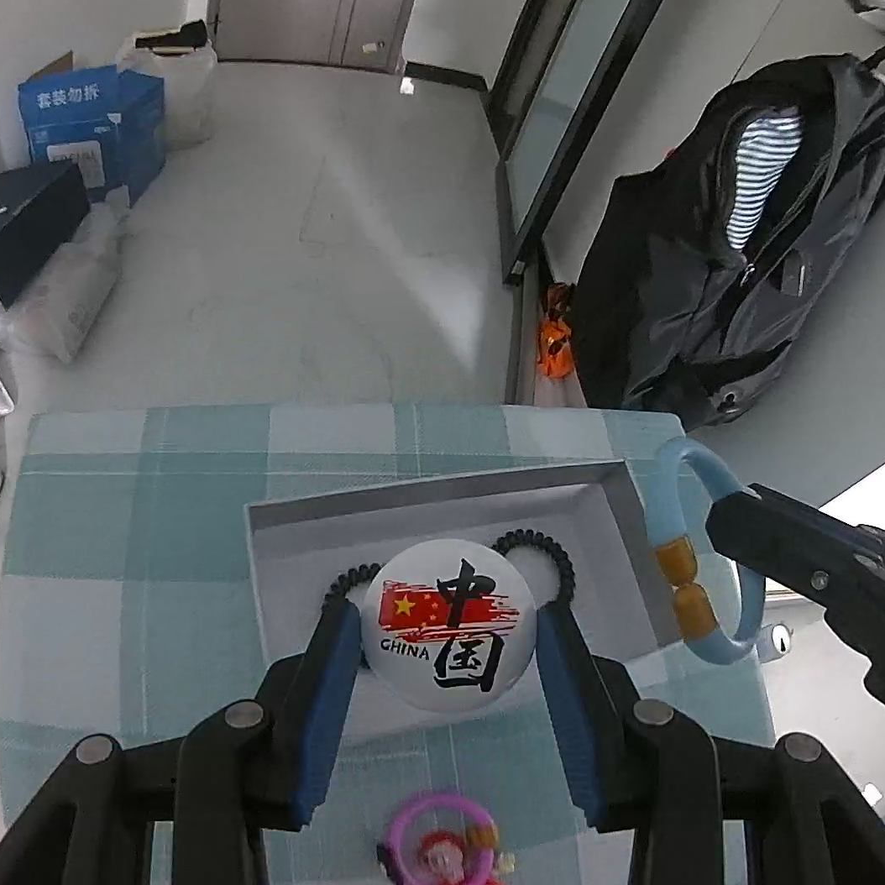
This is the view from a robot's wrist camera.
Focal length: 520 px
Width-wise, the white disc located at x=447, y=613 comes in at 4.2 cm.
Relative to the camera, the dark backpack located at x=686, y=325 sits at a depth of 42.5 cm.
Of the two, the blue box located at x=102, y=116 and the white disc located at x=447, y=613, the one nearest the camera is the white disc.
